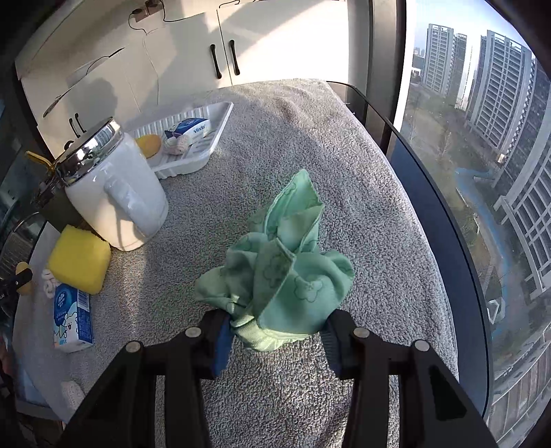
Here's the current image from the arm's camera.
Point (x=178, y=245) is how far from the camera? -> 18.0 centimeters
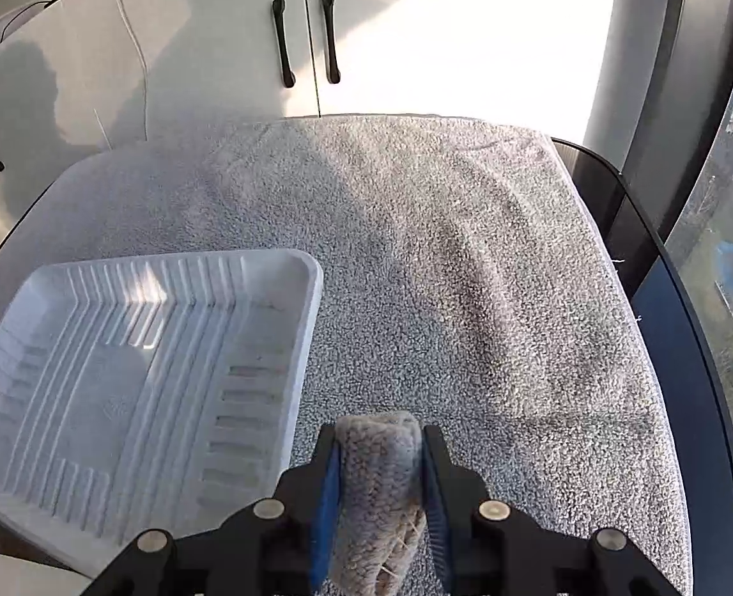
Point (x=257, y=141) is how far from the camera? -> 40.2 centimeters
